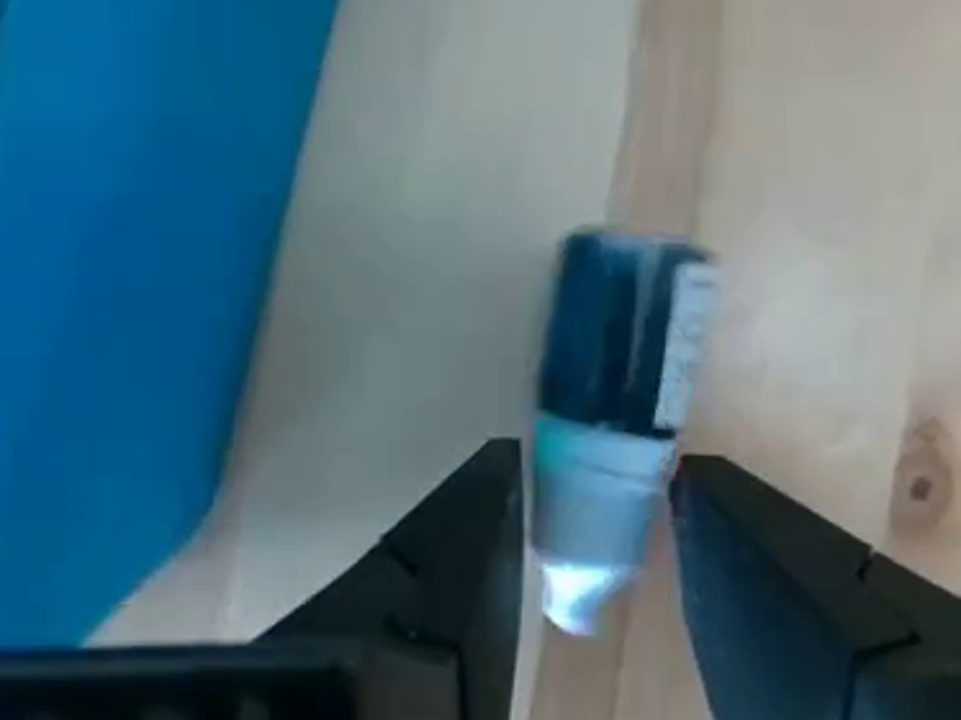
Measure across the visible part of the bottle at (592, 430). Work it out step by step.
True span ≈ 1.7 cm
Endpoints: (536, 421), (675, 445)
Apparent span = √((675 − 536)² + (445 − 421)²) = 141 px
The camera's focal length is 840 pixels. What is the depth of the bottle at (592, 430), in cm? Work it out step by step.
Depth = focal length × true span ÷ apparent span = 840 × 1.7 ÷ 141 = 10.1 cm
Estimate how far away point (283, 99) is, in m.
0.10
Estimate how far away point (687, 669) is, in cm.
11.4
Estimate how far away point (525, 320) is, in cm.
11.5
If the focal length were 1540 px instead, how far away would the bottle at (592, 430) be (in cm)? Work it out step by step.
Depth = focal length × true span ÷ apparent span = 1540 × 1.7 ÷ 141 = 18.6 cm
